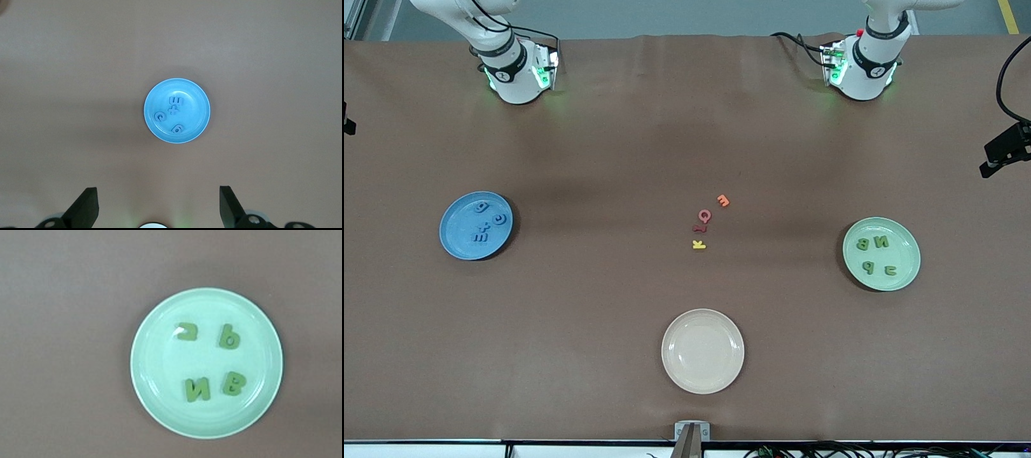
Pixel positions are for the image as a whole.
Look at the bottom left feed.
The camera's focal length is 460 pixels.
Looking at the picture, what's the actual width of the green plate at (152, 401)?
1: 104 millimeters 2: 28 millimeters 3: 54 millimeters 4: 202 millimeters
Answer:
4: 202 millimeters
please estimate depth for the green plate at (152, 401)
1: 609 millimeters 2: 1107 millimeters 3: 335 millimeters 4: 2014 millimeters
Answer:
1: 609 millimeters
